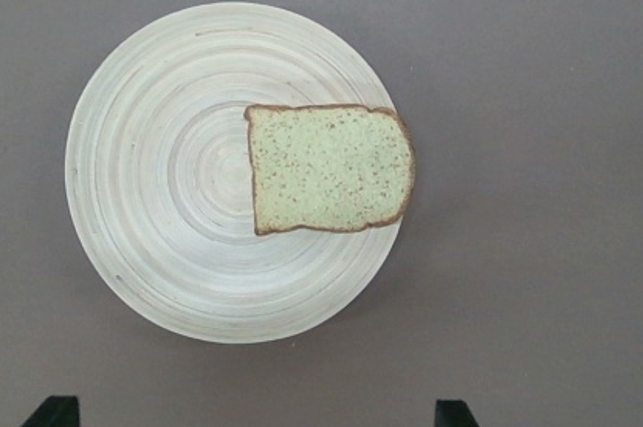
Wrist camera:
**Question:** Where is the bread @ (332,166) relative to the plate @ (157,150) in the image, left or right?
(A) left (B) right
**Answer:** (B)

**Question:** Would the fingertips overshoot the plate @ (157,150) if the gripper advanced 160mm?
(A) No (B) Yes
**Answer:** (A)

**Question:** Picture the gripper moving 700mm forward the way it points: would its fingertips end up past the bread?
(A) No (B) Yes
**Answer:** (B)

